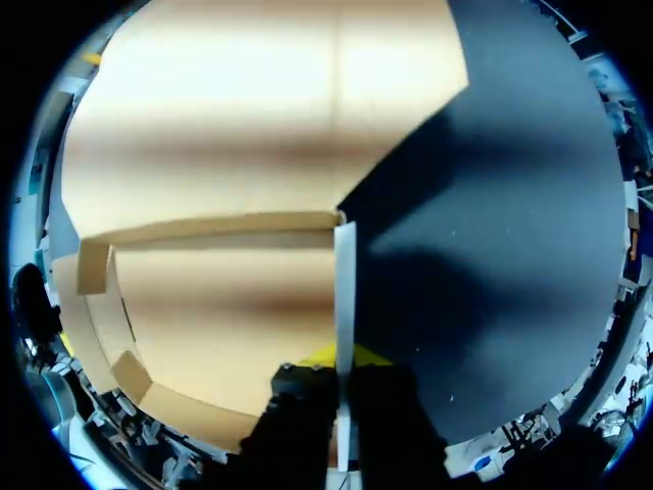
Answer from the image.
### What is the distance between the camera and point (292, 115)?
8.4 centimetres

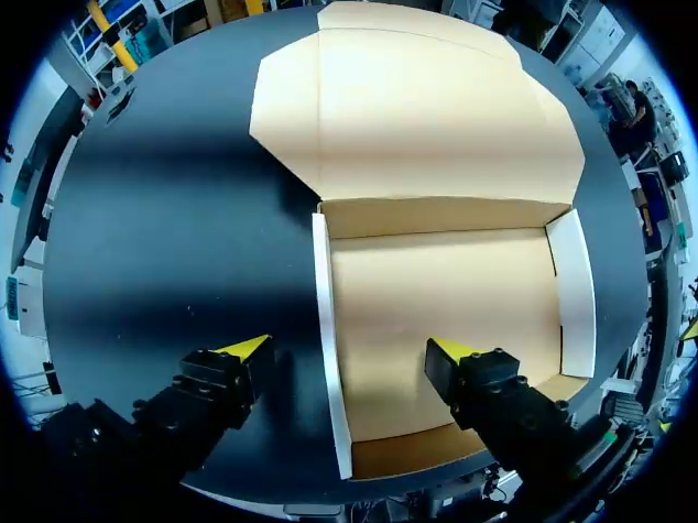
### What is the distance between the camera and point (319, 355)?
12.9 centimetres

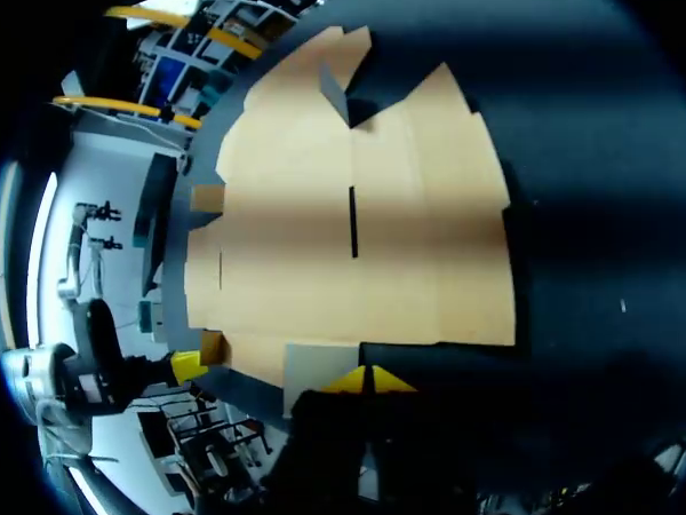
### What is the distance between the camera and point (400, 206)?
11.8 centimetres

